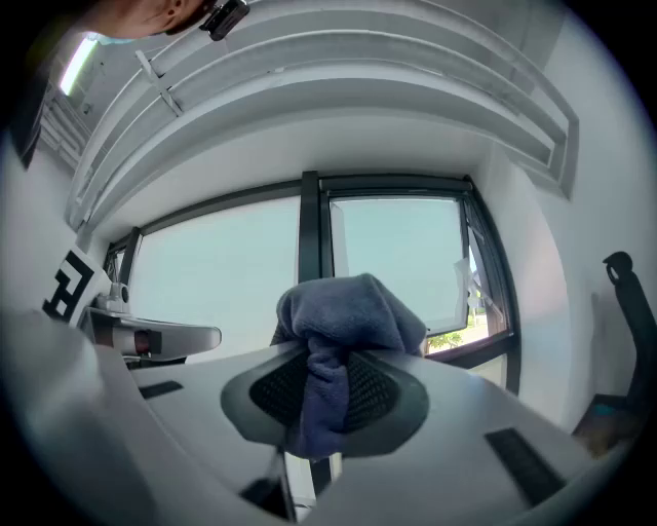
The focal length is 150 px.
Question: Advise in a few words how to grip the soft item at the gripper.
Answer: Pinch a fold firmly, lift gently.

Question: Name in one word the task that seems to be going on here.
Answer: Wiping

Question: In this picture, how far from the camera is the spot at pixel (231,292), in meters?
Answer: 0.76

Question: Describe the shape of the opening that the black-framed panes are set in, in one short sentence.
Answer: It looks roughly rectangular, with its edges bowed by the wide-angle lens.

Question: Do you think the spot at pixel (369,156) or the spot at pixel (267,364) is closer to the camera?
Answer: spot at pixel (267,364)

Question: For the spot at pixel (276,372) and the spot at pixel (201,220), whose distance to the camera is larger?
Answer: spot at pixel (201,220)

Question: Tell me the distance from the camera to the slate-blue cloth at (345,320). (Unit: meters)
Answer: 0.08

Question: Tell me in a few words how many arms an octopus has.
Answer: Eight arms

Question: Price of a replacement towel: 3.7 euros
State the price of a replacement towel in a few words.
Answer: 3.7 euros

